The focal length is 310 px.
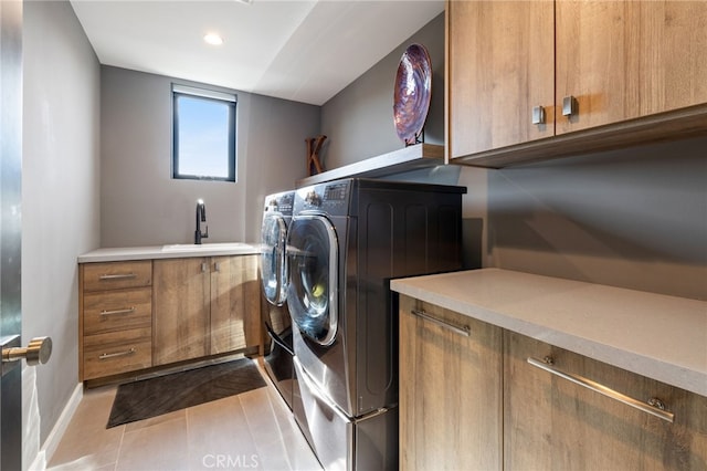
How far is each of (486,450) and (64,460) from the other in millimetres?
1918

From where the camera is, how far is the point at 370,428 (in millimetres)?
1294

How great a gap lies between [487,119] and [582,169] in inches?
17.4

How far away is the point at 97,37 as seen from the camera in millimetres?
2170

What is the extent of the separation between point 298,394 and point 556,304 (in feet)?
4.45

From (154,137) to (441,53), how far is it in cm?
244

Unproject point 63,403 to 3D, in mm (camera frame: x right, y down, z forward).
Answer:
(-1614, 931, 1743)

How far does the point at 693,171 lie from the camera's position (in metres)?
0.96

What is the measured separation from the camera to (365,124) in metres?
2.58

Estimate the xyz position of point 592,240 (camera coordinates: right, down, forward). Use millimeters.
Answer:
(923, 19, 1209)

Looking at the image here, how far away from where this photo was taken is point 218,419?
1.84m

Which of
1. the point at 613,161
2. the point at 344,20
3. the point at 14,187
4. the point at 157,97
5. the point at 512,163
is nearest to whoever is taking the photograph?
the point at 14,187

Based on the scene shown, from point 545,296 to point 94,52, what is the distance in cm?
329

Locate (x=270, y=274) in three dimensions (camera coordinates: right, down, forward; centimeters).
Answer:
(-57, 27, 216)

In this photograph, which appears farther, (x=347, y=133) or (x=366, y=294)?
(x=347, y=133)

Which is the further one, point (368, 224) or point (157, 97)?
point (157, 97)

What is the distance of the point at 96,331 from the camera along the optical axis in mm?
2066

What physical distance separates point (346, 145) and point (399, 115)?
2.98 feet

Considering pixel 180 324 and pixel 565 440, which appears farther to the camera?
pixel 180 324

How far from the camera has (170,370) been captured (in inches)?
94.8

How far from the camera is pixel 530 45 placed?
3.32 ft

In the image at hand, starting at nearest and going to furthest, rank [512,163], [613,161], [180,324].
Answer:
[613,161] → [512,163] → [180,324]

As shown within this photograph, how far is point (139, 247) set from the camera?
2658mm
